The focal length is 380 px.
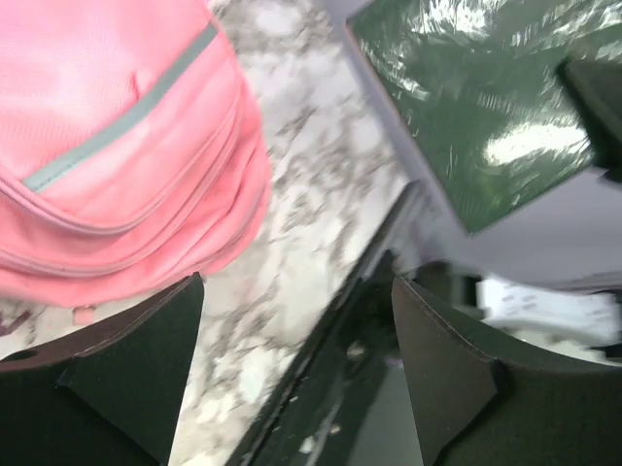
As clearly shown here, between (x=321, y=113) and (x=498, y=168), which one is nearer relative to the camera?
(x=498, y=168)

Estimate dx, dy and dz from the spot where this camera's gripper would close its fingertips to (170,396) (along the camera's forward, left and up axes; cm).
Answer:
(-3.5, 3.7, -2.9)

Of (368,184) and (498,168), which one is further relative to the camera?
(368,184)

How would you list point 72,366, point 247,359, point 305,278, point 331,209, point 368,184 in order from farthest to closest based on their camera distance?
point 368,184 > point 331,209 > point 305,278 > point 247,359 > point 72,366

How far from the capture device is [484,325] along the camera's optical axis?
0.10 metres

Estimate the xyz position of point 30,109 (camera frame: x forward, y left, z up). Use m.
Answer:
(0.192, 0.145, 0.066)

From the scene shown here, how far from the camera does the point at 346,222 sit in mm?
549

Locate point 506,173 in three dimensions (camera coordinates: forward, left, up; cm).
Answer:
(22.7, -11.6, 3.9)

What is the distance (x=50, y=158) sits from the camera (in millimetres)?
195

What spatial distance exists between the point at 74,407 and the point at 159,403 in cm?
4.0

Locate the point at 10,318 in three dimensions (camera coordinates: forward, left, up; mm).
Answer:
(244, 197, -53)

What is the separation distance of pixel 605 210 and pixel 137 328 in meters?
0.73

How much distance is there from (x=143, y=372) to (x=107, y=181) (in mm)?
153

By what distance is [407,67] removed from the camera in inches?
8.16

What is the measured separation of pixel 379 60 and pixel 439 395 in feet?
0.57

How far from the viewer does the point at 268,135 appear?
45.8 centimetres

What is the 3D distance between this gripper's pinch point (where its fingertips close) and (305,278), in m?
0.32

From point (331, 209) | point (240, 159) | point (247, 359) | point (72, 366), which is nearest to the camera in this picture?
point (72, 366)

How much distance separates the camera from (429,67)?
0.21 meters

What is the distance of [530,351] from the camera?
0.254 feet

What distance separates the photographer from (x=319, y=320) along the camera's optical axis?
1.536 ft

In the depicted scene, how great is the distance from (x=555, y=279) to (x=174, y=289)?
77.1 cm

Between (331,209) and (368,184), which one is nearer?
(331,209)

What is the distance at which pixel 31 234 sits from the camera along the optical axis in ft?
0.69

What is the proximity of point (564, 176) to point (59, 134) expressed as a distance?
28.9cm

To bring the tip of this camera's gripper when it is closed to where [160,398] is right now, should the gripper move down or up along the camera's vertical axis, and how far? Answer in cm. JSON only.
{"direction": "down", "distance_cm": 2.7}

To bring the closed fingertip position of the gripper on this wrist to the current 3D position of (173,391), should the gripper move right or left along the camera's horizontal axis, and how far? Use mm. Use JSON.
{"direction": "left", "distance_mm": 37}
